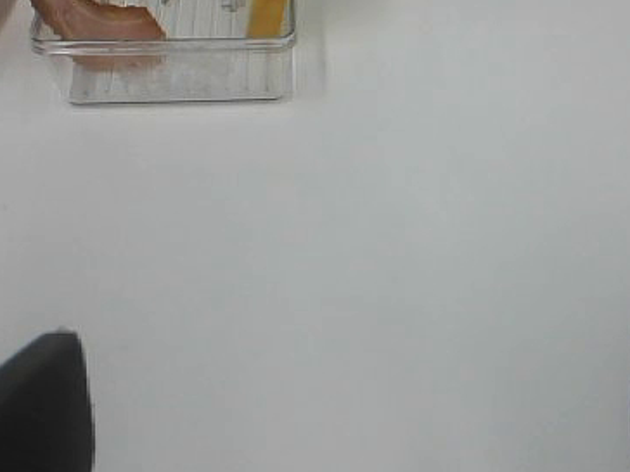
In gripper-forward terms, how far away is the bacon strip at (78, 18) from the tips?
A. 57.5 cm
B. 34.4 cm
B. 34.4 cm
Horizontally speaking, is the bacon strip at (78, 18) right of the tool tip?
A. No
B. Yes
A. No
